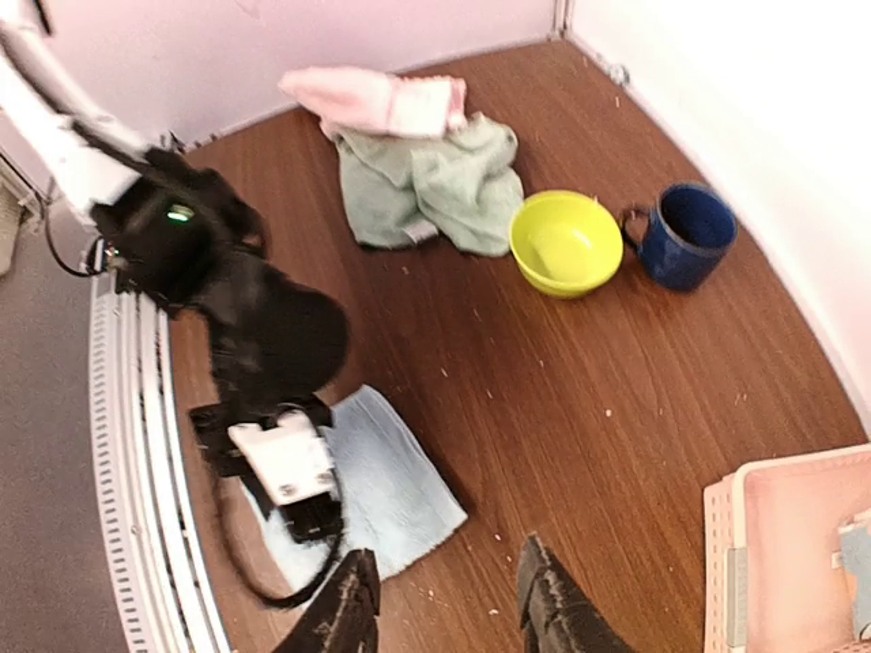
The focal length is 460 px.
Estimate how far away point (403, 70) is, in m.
0.690
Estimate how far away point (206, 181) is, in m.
0.246
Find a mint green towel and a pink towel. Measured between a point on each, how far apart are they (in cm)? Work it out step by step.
Mint green towel: pixel (455, 184), depth: about 47.2 cm
Pink towel: pixel (364, 101), depth: about 53.7 cm
Gap in the image plane: about 17.8 cm
Depth gap = 53.7 - 47.2 = 6.5 cm
Distance = sqrt(gap in the image plane^2 + depth gap^2) = sqrt(17.8^2 + 6.5^2) = 18.9 cm
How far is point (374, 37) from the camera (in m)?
0.654
